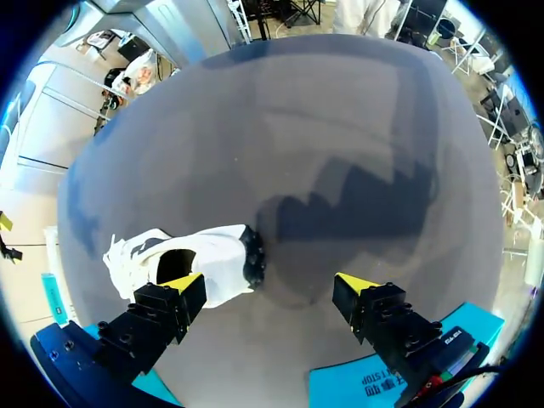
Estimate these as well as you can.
Does pixel [184, 153] or pixel [342, 172] sit farther from the camera?
Pixel [184, 153].
If I'm looking through this camera, how far away is pixel [320, 333]?
21.2 centimeters.
What is the depth value of pixel [371, 175]?
21.8 centimeters.
Calculate the distance from pixel [371, 175] to pixel [390, 203].
4.9 centimeters.
How far into the scene is pixel [241, 138], counting from the camera?
24.8 centimeters.
